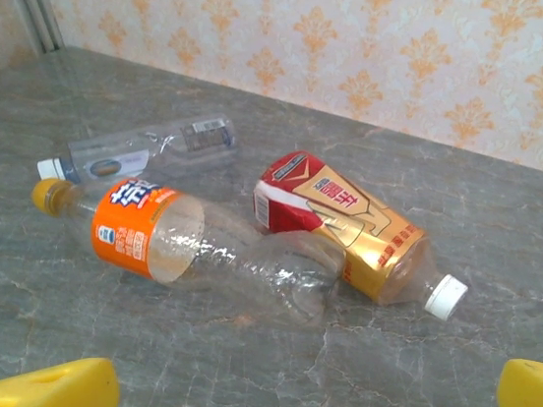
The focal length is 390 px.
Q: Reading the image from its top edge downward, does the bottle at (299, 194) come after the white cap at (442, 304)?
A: No.
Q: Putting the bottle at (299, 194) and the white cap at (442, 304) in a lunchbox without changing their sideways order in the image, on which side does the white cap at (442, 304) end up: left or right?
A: Right.
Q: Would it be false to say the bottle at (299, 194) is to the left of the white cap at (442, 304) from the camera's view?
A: No.
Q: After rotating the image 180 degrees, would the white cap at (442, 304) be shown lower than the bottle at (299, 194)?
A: No.
